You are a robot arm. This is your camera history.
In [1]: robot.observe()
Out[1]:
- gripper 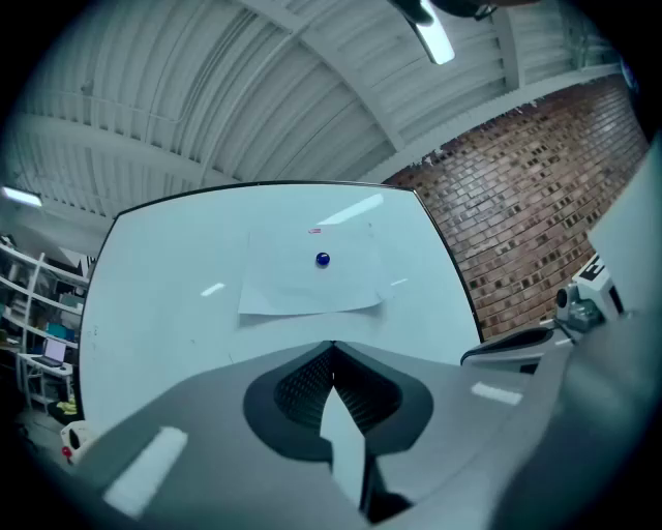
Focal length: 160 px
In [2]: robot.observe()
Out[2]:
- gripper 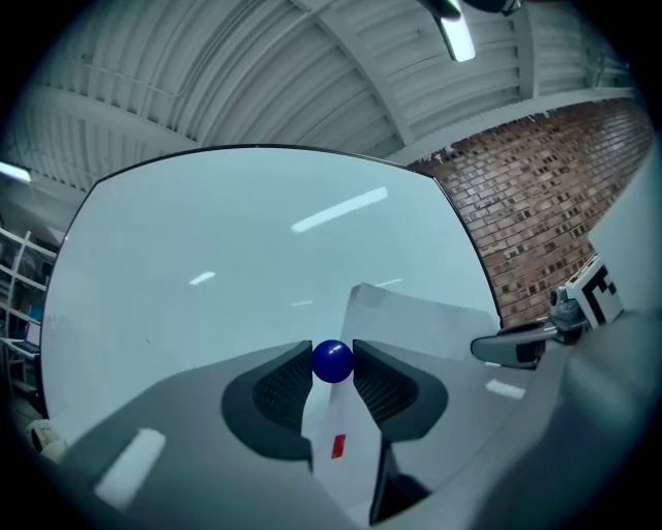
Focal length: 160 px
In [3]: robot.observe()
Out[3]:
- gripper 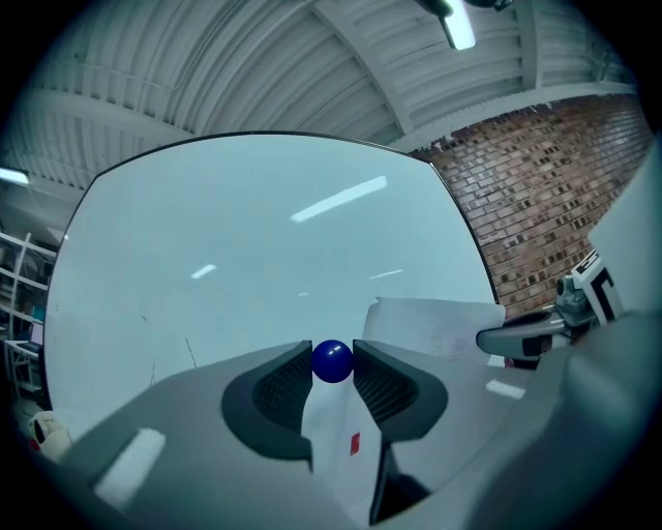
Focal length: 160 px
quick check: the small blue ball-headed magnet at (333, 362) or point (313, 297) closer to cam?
the small blue ball-headed magnet at (333, 362)
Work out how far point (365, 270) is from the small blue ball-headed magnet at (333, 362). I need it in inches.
5.8 inches
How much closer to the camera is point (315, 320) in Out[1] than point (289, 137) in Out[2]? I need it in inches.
37.8 inches
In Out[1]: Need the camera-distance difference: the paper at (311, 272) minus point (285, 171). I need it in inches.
-48.7 inches
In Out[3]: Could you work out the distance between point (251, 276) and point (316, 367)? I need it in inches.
5.5 inches
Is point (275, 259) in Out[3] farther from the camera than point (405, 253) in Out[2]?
no
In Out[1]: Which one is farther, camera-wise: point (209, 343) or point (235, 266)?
point (235, 266)
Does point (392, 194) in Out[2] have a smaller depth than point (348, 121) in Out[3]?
yes
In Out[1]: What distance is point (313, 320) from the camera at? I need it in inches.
10.9 inches
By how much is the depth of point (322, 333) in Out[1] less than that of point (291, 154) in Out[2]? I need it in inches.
1.8 inches
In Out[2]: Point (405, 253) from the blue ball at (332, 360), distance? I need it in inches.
9.1 inches
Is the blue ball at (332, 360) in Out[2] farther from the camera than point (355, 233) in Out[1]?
no
